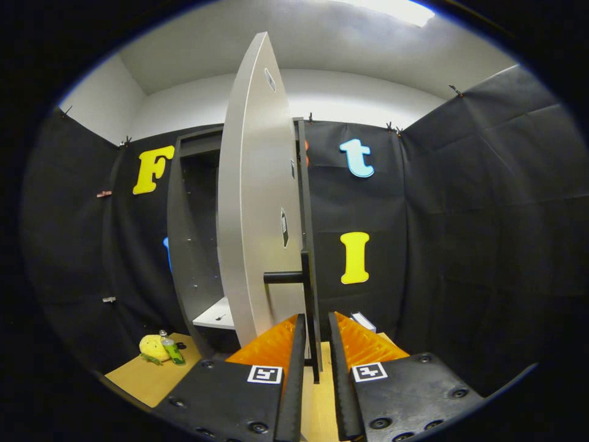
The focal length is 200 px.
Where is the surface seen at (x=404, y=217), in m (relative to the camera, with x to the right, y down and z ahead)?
(0.618, -0.031, 1.022)

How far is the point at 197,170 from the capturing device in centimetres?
63.2

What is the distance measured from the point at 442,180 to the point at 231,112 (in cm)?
102.2

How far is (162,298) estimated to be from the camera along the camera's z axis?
0.776m

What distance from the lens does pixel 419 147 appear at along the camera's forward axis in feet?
3.012

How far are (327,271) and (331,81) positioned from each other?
1.525 meters

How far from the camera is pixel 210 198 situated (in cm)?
72.7

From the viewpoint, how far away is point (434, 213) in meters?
0.843

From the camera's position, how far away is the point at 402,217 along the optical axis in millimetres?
1021

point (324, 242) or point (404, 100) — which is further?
point (404, 100)

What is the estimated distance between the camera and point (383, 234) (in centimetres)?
99.8

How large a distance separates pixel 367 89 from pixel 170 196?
1.565 metres

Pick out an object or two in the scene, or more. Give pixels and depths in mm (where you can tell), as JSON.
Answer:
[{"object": "shelf", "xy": [215, 314], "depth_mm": 524}, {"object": "floor", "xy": [146, 380]}, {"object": "handle", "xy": [284, 277]}, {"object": "shoe cabinet", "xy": [195, 245], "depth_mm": 580}, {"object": "yellow plush toy", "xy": [152, 348]}]

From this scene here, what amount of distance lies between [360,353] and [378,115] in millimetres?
1497

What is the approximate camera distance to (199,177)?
2.104 feet

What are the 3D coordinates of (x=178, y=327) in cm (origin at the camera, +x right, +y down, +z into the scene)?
(-61.6, 60.6, 76.1)

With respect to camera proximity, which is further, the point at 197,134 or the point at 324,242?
the point at 324,242

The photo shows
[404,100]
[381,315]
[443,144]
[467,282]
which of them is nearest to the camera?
[467,282]
